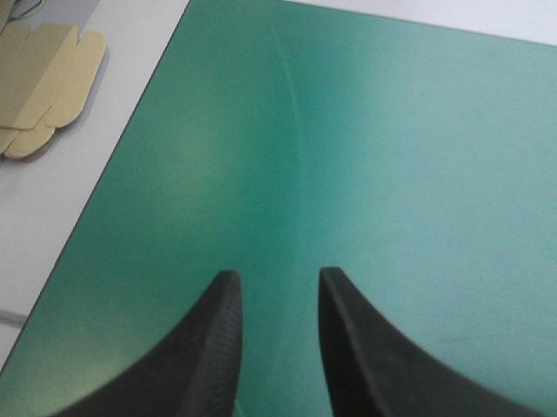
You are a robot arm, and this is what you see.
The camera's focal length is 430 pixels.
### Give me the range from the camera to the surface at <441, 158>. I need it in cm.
The surface at <441, 158> sits about 36.9 cm away.

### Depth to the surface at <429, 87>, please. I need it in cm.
Depth: 40.3 cm.

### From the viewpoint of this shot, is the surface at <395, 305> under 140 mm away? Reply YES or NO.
NO

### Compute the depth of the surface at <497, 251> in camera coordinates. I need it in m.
0.332 m or so.

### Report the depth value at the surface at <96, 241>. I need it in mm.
Roughly 344 mm from the viewpoint.

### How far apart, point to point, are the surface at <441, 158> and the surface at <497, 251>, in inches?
3.4 in or so.

